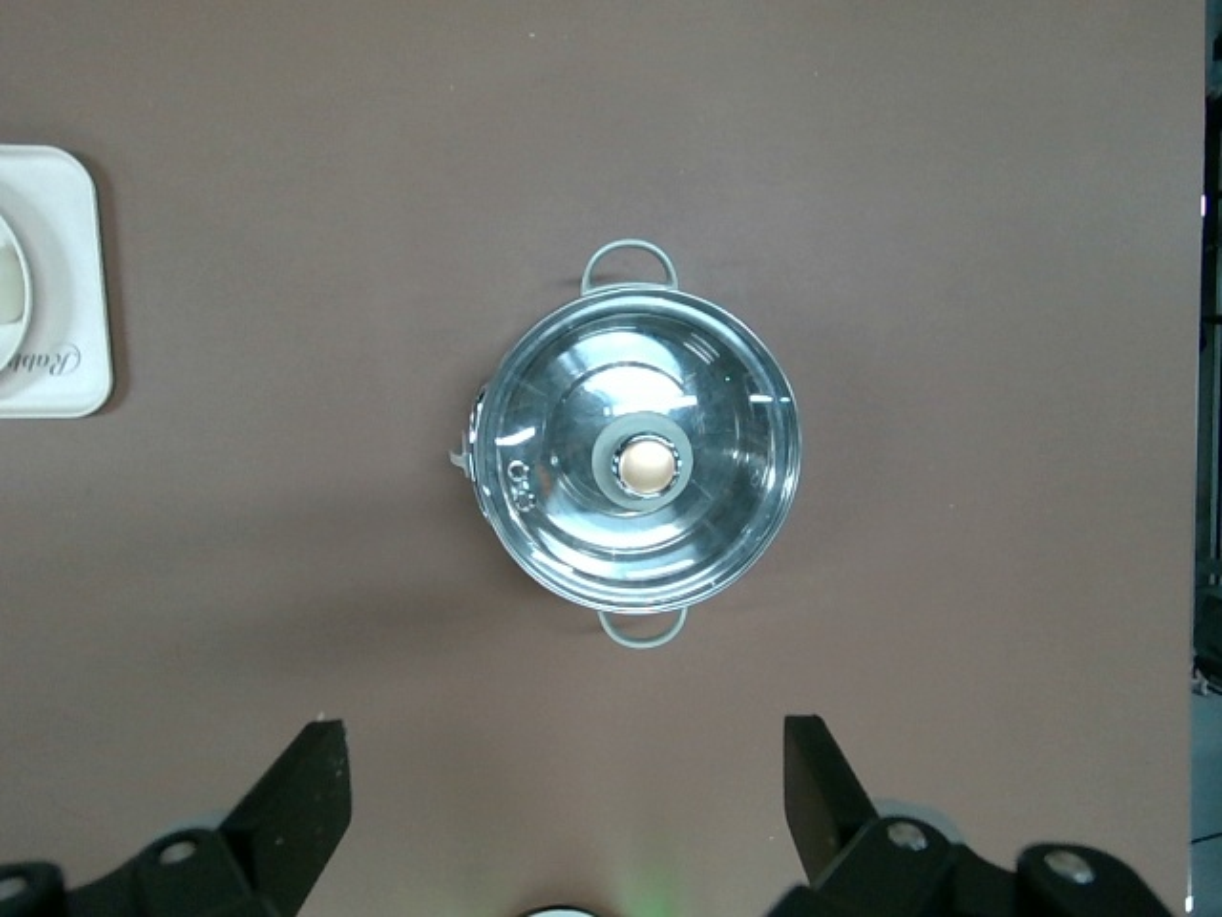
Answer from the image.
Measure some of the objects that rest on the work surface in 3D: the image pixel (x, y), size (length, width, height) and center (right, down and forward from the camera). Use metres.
silver pot with lid: [636, 451]; [0.281, 0.251, 0.193]; [0.031, 0.011, 0.579] m

